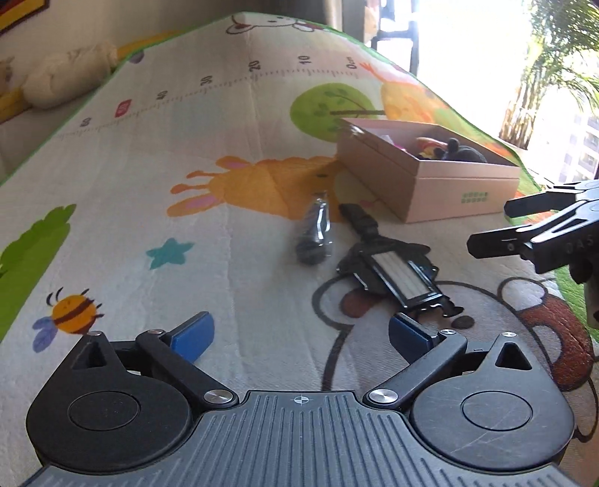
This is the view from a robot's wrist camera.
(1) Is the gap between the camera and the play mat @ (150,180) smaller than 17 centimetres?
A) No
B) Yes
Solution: A
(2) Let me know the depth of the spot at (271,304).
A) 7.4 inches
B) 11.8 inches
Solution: A
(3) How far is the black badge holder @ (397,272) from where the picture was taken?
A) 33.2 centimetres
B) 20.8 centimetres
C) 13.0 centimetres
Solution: B
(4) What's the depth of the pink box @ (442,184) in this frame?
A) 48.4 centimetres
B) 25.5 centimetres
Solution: B
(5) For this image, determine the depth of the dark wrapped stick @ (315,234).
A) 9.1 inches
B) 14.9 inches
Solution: A
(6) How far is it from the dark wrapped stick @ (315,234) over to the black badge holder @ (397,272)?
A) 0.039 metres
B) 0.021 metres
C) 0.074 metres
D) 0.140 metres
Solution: C
